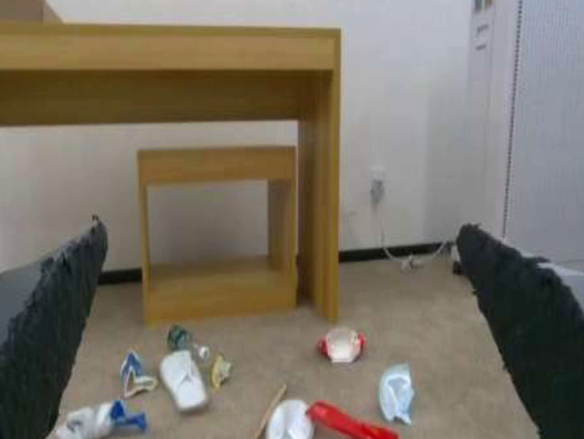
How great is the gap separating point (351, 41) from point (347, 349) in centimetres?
128.4

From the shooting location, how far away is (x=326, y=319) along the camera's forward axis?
1.54 meters

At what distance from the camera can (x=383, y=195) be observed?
2254 millimetres

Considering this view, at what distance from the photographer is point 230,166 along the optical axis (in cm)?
150.0

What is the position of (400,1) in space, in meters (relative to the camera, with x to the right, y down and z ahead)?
(0.530, -0.819, 2.172)

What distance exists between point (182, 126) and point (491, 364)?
56.21 inches

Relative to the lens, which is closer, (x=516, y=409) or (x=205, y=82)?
(x=516, y=409)

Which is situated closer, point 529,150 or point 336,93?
point 336,93

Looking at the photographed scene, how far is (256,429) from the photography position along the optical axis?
0.96 meters

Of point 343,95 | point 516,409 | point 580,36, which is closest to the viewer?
point 516,409

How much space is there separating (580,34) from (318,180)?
111.8 centimetres

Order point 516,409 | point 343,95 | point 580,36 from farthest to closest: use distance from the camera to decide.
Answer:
point 343,95
point 580,36
point 516,409

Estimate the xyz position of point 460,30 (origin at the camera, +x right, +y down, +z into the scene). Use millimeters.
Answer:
(866, -736, 2286)

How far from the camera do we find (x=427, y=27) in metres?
2.23

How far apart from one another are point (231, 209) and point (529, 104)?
1.28 meters

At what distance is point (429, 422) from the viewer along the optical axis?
1021mm

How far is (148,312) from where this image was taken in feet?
4.78

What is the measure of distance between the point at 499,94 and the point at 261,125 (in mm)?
1014

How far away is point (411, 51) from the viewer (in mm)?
2219

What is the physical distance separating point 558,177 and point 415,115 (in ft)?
2.26

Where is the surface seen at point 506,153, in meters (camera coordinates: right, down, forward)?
(0.844, -0.195, 1.754)

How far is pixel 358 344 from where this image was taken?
4.183ft

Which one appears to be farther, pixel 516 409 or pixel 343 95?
pixel 343 95
